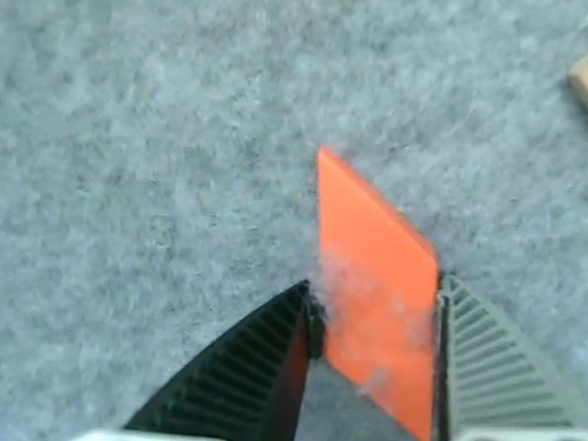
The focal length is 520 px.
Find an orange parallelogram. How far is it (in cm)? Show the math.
Pixel: (378, 265)
Opposite edges: (326, 298), (436, 294)
Size in pixels = sqrt((436 - 326)^2 + (298 - 294)^2) = 110 px
Real size ≈ 2.5 cm
Depth = focal length * real size / size in pixels = 520 * 2.5 / 110 = 11.8 cm
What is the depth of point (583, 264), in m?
0.118
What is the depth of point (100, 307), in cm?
13.1
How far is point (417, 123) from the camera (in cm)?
11.1
